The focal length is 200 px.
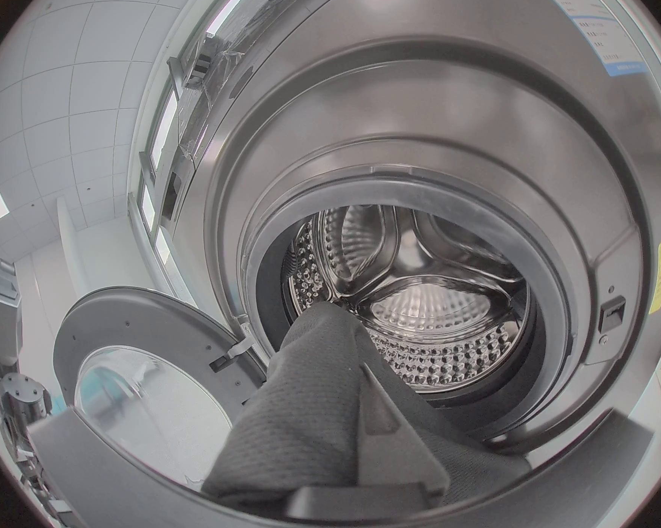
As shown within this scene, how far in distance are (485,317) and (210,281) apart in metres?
0.529

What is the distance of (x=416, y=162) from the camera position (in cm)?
8.8

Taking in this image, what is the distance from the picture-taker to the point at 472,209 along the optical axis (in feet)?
0.261

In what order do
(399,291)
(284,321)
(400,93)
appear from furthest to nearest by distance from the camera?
(399,291)
(284,321)
(400,93)

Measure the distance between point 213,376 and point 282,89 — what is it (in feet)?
1.098

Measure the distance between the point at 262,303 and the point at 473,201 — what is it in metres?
0.227

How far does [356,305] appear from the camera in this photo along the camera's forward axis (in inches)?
20.97

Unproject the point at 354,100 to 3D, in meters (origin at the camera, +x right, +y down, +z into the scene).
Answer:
(0.013, -0.091, 0.088)

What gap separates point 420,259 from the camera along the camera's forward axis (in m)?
0.383

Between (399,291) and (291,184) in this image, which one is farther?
(399,291)

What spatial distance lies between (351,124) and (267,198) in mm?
89

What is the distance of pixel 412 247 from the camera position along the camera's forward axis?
0.378 metres

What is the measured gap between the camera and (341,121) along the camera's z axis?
0.098 meters

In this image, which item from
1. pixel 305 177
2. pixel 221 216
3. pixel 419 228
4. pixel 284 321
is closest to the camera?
pixel 305 177

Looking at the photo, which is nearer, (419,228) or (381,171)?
(381,171)

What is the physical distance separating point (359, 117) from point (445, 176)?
0.189 feet

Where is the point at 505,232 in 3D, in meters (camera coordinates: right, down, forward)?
(0.086, -0.015, 0.075)

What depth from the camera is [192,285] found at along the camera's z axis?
0.311 meters

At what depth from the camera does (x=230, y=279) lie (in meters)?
0.236

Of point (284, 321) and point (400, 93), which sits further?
point (284, 321)

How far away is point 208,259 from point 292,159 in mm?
188

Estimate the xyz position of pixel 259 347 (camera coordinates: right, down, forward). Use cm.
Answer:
(-10.7, 12.5, 27.3)

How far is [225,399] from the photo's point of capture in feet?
0.768
